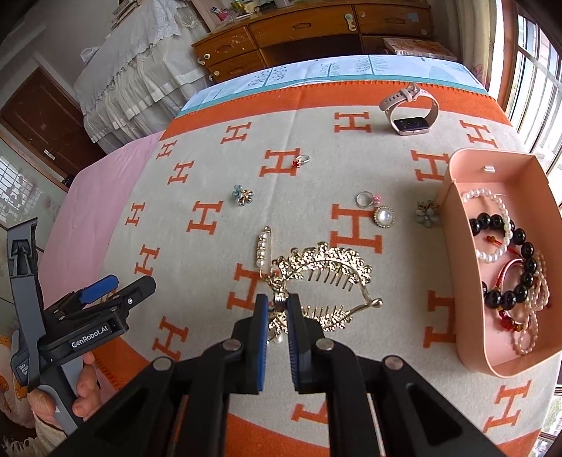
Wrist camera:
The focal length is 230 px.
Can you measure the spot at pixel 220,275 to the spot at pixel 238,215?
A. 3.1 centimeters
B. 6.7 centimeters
B. 6.7 centimeters
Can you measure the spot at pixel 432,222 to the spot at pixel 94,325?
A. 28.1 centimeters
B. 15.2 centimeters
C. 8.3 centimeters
A. 28.1 centimeters
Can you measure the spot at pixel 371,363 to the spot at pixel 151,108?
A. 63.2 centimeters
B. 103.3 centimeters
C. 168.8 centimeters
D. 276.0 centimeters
C. 168.8 centimeters
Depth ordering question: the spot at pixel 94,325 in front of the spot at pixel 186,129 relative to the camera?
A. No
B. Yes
B. Yes
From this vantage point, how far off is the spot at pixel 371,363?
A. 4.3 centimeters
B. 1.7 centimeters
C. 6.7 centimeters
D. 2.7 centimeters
C. 6.7 centimeters
